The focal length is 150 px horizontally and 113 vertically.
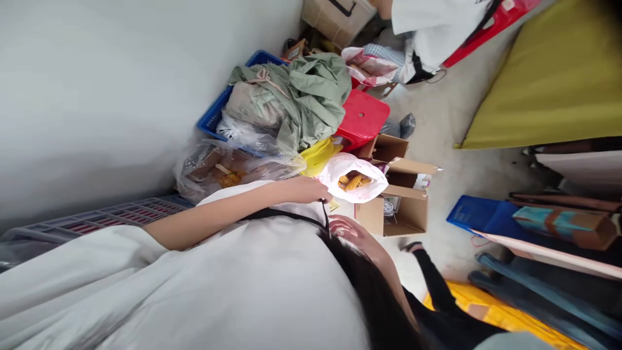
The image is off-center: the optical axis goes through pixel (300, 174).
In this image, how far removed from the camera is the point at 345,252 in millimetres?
196

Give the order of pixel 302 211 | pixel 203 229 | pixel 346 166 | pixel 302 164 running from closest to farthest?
pixel 203 229 → pixel 302 211 → pixel 346 166 → pixel 302 164

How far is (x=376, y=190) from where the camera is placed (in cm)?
89.9

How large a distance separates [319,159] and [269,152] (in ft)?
0.970

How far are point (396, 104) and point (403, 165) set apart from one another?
2.756 feet

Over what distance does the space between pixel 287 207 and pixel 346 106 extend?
798 mm

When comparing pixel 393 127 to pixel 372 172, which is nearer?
pixel 372 172

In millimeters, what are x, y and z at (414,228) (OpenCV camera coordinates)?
(857, 538, 1145)

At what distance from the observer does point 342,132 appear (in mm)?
847

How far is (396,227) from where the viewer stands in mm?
1223

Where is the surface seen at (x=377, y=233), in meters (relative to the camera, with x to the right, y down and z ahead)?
(0.564, 0.572, 1.125)

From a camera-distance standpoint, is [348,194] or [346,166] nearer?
[346,166]

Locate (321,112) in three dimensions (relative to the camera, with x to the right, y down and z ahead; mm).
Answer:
(88, -349, 643)

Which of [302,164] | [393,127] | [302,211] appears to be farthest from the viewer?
[393,127]

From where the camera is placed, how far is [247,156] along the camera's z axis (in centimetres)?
87.2

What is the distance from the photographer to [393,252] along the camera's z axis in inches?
63.17

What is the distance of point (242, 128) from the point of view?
80.1 centimetres

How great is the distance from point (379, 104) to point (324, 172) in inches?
23.10

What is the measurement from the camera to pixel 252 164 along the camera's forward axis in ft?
2.939

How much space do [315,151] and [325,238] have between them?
0.694 m

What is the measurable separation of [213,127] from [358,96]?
84.5 centimetres

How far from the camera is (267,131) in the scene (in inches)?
34.59
